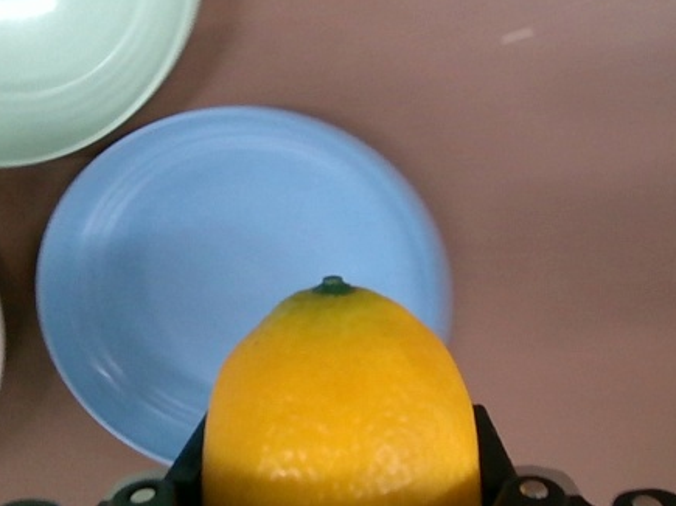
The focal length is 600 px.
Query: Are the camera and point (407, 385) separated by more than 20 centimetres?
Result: No.
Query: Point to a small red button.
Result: Not in this picture.
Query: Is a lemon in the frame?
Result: Yes.
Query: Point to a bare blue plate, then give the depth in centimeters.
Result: (198, 256), 30.9 centimetres
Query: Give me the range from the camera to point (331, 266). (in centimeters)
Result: 30.8 centimetres.
